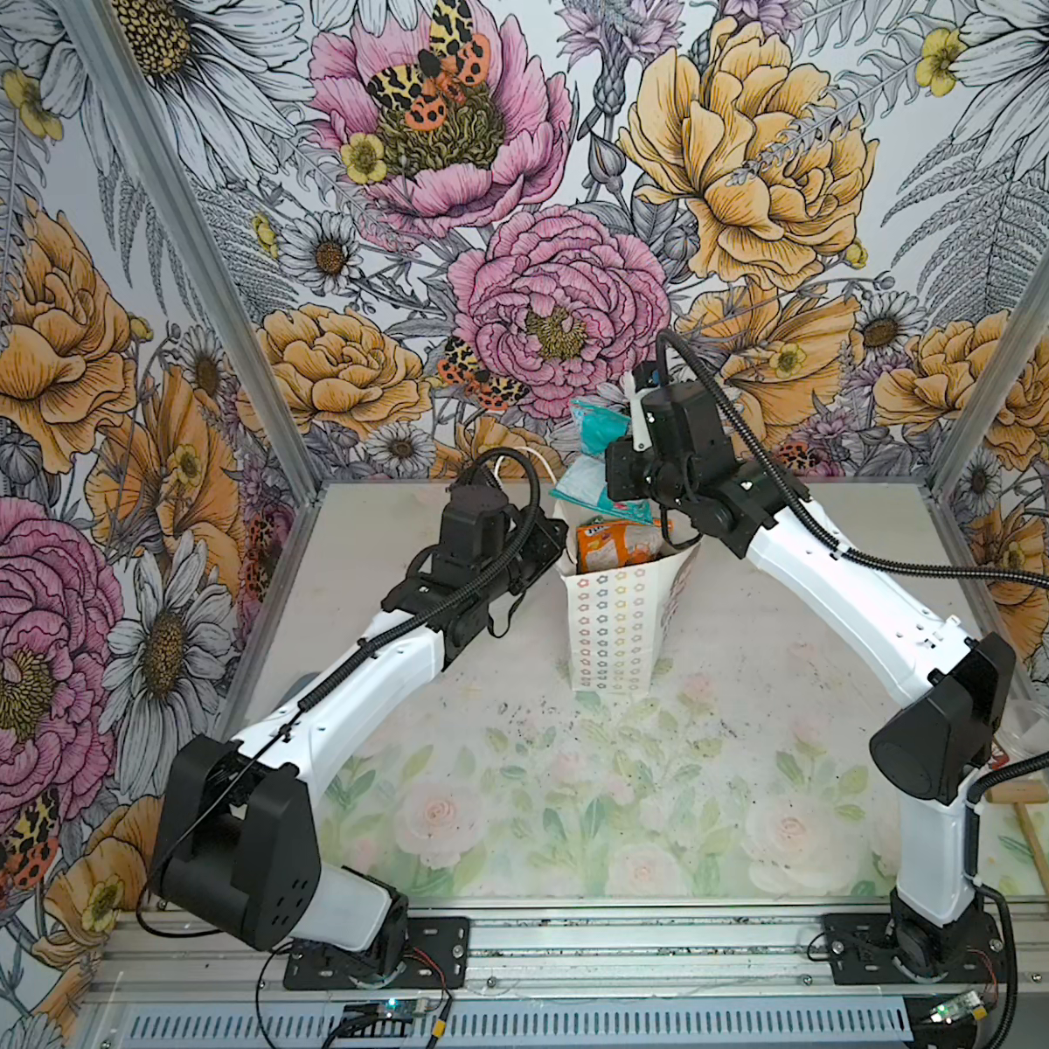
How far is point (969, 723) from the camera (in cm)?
49.0
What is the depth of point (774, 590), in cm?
110.1
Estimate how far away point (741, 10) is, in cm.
74.2
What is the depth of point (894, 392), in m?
1.130
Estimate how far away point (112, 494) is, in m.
0.775
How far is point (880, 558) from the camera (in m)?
0.526
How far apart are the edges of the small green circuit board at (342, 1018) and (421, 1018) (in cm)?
9.5
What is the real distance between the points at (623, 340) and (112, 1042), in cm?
107.4
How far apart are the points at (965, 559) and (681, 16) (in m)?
0.947
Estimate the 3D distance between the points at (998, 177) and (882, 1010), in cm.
102.6
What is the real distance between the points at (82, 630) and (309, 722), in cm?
43.9
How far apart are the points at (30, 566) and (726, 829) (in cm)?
82.5
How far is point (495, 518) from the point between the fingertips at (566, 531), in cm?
20.7
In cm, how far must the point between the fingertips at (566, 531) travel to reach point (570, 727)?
29.1
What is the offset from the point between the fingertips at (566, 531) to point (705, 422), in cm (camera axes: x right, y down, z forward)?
13.6, -9.3, -24.4
